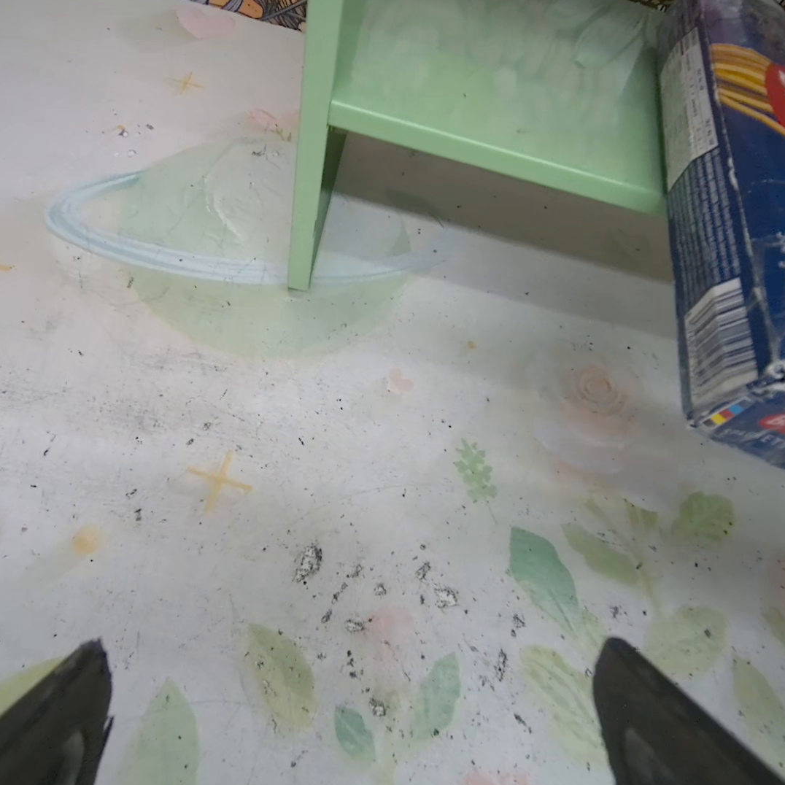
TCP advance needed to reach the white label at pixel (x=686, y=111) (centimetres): 19
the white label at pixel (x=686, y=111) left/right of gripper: right
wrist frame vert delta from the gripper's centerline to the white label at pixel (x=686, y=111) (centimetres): 10 up
